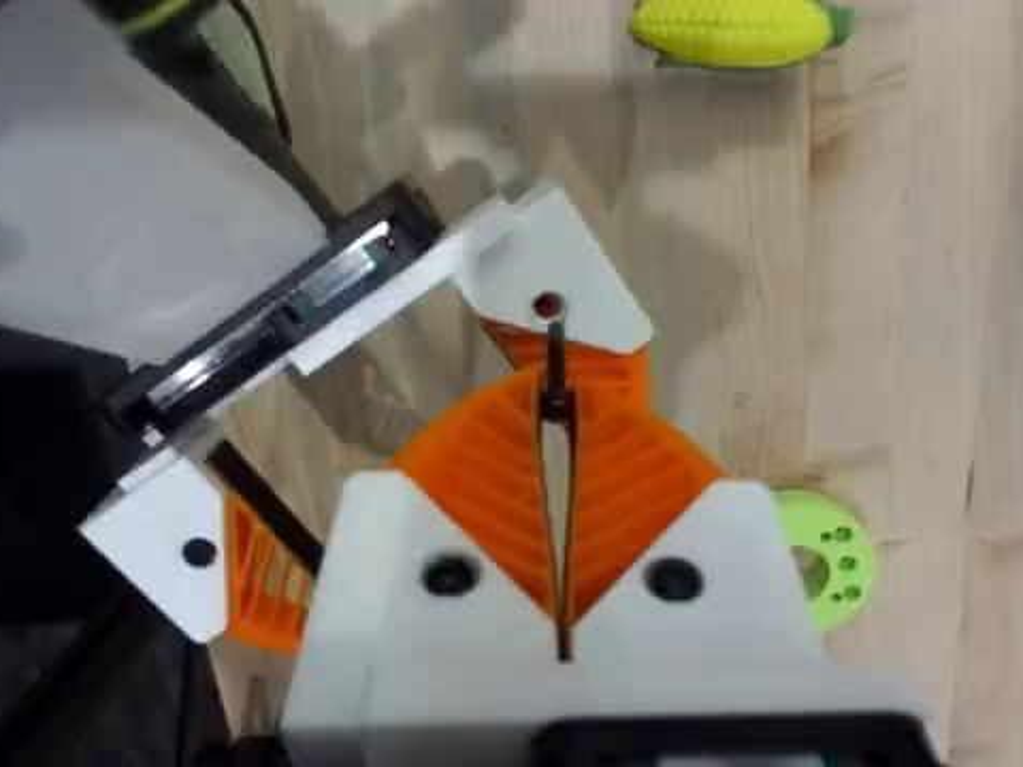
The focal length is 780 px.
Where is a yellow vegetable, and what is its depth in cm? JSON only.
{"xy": [712, 33], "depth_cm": 33.4}
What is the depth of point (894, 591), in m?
0.456
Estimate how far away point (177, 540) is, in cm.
23.4
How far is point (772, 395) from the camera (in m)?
0.419
